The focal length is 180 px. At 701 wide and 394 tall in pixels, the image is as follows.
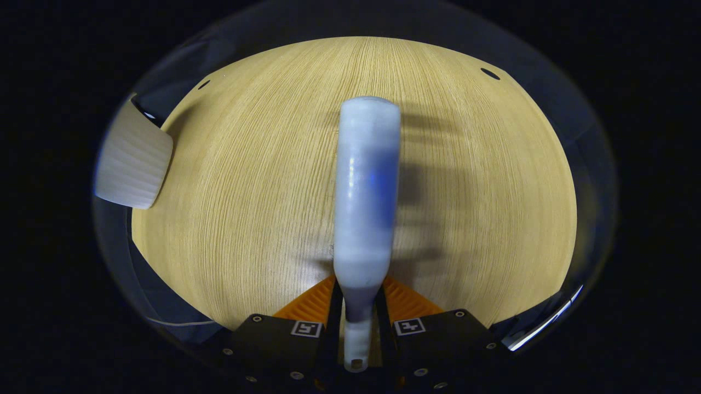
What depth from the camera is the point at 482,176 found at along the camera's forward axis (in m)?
0.131

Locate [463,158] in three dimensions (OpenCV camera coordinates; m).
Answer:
(0.105, -0.045, 0.137)

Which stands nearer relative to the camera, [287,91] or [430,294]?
[430,294]

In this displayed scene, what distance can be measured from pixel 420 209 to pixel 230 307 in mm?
226

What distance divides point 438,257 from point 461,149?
116 mm

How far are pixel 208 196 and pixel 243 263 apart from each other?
99 millimetres

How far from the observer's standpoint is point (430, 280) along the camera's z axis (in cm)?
11.7

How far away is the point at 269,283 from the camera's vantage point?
127 mm

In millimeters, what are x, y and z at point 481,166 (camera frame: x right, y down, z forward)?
(125, -38, 133)

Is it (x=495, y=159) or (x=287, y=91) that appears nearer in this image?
(x=495, y=159)

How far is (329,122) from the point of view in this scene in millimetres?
158

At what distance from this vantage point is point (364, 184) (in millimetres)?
85

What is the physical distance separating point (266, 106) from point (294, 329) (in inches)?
9.84

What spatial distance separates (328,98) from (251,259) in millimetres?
206

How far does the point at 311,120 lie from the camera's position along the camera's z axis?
0.160m

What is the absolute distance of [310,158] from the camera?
5.88 inches

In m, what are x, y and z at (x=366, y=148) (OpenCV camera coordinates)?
(0.007, -0.029, 0.082)

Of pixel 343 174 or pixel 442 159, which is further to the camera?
pixel 442 159

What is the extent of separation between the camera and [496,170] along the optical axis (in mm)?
130

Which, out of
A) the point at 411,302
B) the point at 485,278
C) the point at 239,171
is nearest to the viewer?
the point at 411,302

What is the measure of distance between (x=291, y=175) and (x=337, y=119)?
0.078m

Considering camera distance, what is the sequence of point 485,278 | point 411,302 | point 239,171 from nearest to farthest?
point 411,302 → point 485,278 → point 239,171

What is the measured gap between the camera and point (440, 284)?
0.376 feet
